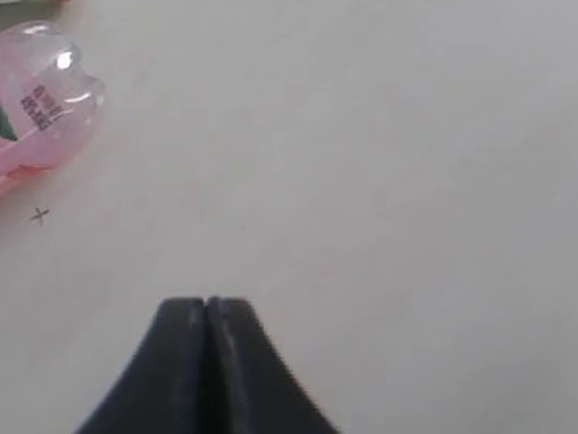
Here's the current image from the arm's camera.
Tell me the distance between the camera and pixel (496, 412). I need it in cm.
=> Roughly 43.7 cm from the viewpoint.
So is pixel (288, 59) further from the camera than 60 cm, would you say?
=> No.
What is the depth value of pixel (367, 387) in cm?
=> 42.3 cm or so.
How far from the camera would you say pixel (516, 236) is in cm?
=> About 44.6 cm from the camera.
In this image, which is closer: pixel (34, 196) or pixel (526, 69)?
=> Closer: pixel (34, 196)
Between pixel (34, 196) and pixel (291, 326), how far is it in cm?
=> They're about 14.9 cm apart.
Along the viewing direction, how far away is pixel (291, 326) in cm?
=> Roughly 41.6 cm.
how far is it pixel (516, 236) to pixel (288, 59)
I need it in cm.
=> That's roughly 15.7 cm.
